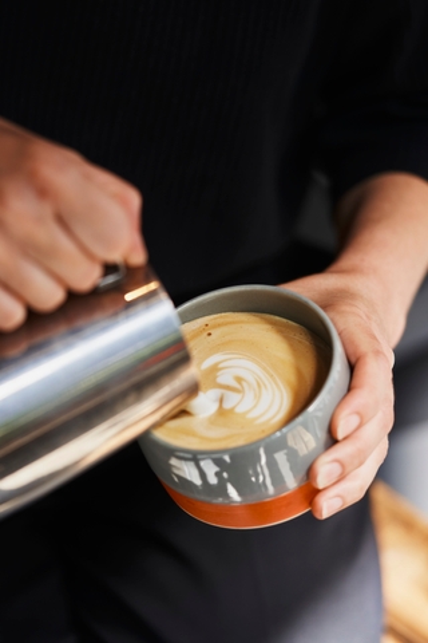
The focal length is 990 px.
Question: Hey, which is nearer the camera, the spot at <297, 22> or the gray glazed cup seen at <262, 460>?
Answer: The gray glazed cup seen at <262, 460>

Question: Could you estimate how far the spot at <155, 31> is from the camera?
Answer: 621 millimeters

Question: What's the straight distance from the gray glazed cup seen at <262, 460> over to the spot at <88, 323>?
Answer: 96 millimeters

